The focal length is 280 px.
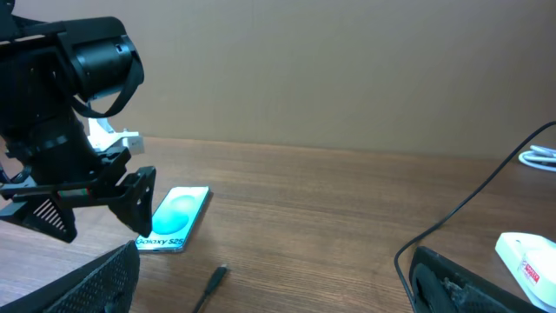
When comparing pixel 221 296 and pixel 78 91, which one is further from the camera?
pixel 221 296

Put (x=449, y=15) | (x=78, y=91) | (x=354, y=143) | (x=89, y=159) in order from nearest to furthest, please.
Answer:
(x=78, y=91), (x=89, y=159), (x=449, y=15), (x=354, y=143)

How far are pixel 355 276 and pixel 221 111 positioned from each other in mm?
465

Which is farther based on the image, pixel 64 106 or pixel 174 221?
pixel 174 221

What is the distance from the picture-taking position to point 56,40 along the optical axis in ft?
0.739

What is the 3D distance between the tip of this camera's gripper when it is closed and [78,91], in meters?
0.243

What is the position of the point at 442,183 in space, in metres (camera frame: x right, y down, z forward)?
(0.285, 0.048, 0.477)

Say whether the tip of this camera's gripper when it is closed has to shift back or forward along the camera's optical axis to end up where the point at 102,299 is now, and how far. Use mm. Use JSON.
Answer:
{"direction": "back", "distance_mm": 18}

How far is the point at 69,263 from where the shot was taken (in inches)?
13.52

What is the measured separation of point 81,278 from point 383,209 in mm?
413

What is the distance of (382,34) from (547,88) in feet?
0.972

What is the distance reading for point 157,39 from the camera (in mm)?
611

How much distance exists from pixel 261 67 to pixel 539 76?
19.40 inches

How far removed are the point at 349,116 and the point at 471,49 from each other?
23.5 cm

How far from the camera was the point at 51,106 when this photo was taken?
235 millimetres

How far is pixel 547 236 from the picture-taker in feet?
1.173

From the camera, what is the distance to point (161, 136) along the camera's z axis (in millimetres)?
722

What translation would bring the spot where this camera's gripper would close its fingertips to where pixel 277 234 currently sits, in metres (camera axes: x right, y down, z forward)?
(0.003, 0.071, 0.285)

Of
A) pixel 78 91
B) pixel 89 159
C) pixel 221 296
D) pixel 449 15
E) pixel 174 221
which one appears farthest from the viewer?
pixel 449 15

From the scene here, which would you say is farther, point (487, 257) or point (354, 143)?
point (354, 143)

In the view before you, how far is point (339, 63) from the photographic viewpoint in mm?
545

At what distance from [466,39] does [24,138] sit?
61.8cm

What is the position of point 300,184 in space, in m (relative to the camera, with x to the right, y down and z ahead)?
(0.043, 0.051, 0.492)

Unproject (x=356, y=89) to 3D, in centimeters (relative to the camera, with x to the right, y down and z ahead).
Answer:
(16.1, -13.2, 55.8)

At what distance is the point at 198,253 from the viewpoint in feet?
1.152

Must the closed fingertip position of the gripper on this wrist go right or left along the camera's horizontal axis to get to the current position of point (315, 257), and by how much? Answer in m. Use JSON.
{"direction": "right", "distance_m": 0.049}

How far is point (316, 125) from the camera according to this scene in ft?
2.008
